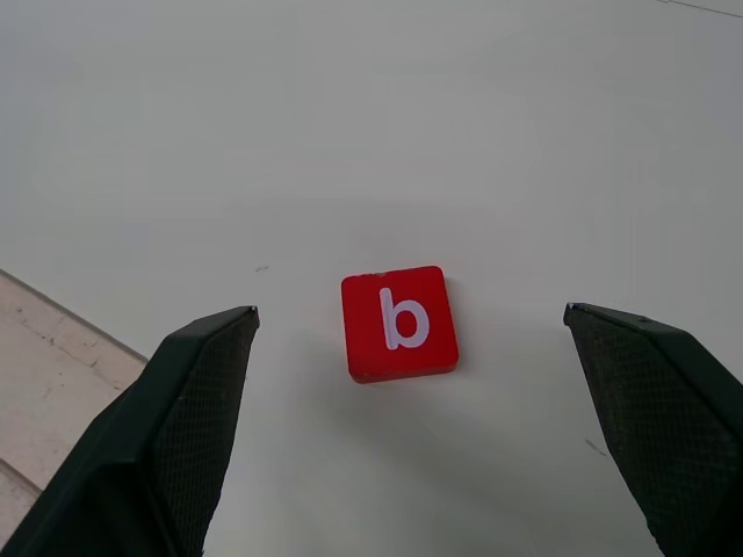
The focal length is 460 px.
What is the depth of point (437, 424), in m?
0.128
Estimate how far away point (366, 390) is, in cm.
13.3
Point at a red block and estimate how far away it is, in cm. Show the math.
Location: (398, 322)
Opposite edges: (392, 272), (405, 378)
Span in the image = √((405 - 392)² + (378 - 272)²) = 107 px
Real span ≈ 3.2 cm
Depth = focal length × real span / span in the image = 460 × 3.2 / 107 = 13.8 cm
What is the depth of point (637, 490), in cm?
7.5
